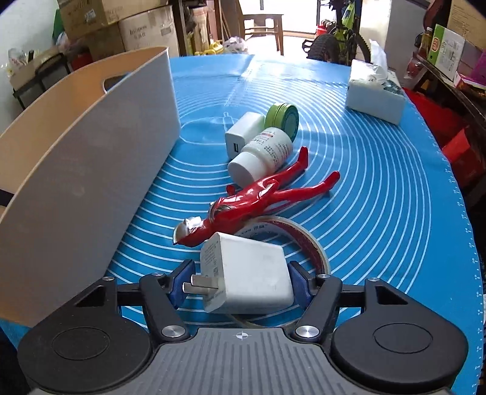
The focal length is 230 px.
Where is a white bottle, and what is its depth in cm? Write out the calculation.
Pixel: (260, 158)
Endpoints: (248, 143), (273, 173)
Apparent span = √((273 - 248)² + (173 - 143)²) = 39 px
True span ≈ 3.5 cm
Distance = focal length · true span / apparent span = 230 · 3.5 / 39 = 20.6 cm
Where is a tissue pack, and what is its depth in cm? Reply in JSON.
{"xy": [375, 92], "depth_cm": 25.0}
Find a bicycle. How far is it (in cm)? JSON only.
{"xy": [338, 46], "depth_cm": 59.4}
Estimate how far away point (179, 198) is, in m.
0.213
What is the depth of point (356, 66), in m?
0.287
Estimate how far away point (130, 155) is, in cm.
16.7
